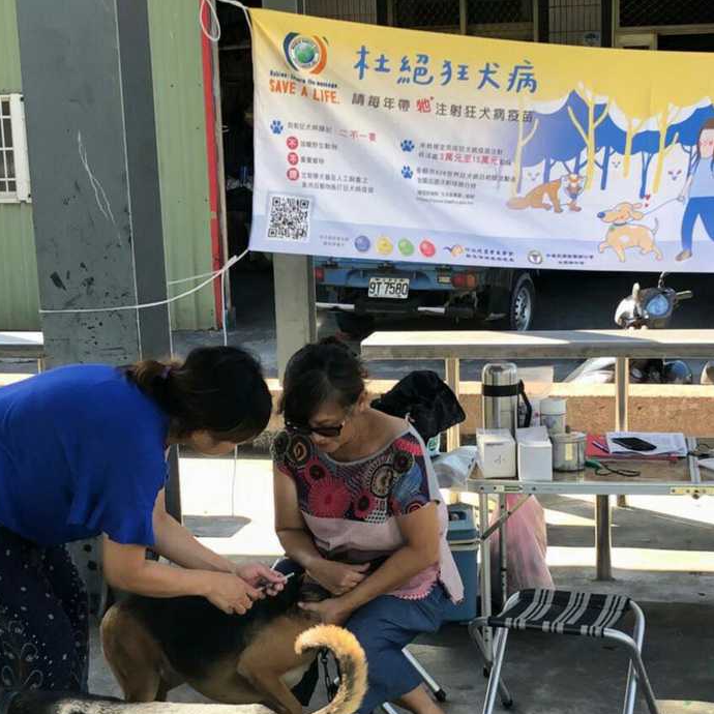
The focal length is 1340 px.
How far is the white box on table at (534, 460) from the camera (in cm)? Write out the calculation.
Edges: (534, 439), (534, 482)
Physical span ~ 14.3 cm
Span in pixels = 482 - 439 = 43 px
Distance = focal length * physical span / span in pixels = 1340 * 14.3 / 43 = 445.6 cm
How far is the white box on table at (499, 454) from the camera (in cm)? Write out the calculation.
Edges: (496, 429), (496, 479)
Physical span ~ 17.1 cm
Span in pixels = 479 - 429 = 50 px
Distance = focal length * physical span / span in pixels = 1340 * 17.1 / 50 = 458.3 cm
